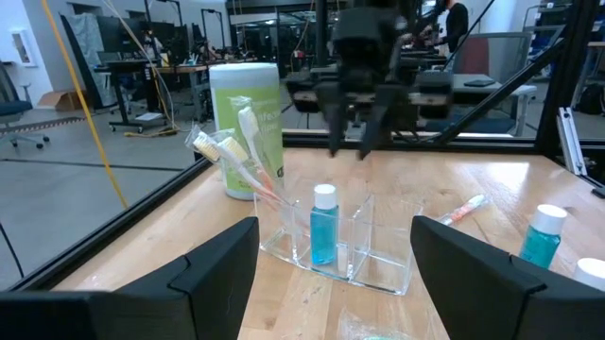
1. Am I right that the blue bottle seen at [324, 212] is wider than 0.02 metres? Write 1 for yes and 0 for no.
1
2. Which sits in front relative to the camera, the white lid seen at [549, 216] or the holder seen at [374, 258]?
Pretty sure it's the white lid.
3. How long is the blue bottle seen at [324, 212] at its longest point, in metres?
Approximately 0.095 metres.
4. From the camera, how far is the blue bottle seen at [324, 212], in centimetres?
It's 34.4 centimetres away.
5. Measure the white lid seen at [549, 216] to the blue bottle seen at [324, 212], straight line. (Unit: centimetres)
My estimate is 20.8 centimetres.
